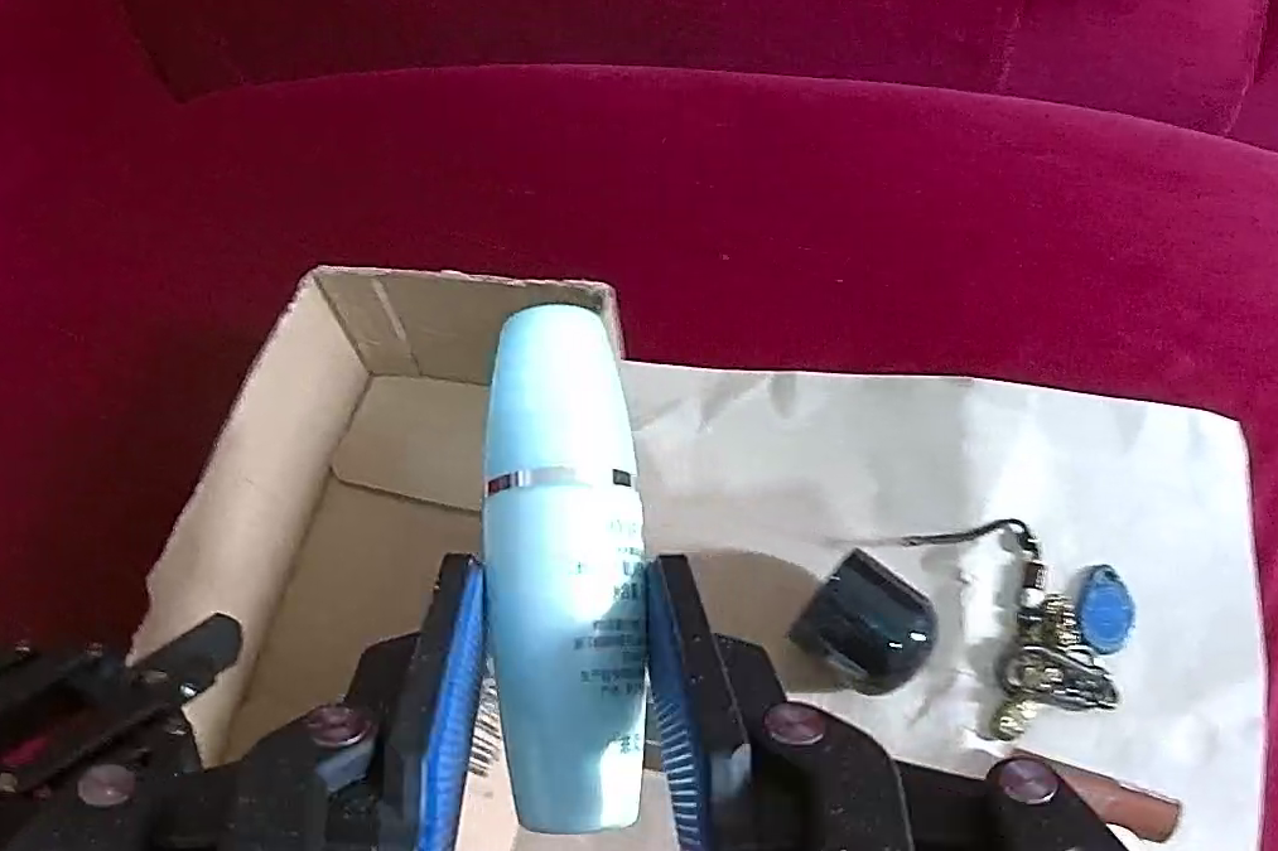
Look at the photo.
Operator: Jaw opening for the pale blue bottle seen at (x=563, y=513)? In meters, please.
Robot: about 0.024m
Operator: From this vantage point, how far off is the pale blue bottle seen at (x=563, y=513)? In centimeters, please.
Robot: about 11.0cm
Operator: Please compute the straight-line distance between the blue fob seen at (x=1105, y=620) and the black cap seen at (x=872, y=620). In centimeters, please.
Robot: about 10.1cm
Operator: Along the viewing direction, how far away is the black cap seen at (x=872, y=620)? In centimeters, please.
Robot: about 21.1cm
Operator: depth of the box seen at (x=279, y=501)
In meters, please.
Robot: about 0.266m
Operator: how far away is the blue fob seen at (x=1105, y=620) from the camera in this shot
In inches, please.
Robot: about 8.6in
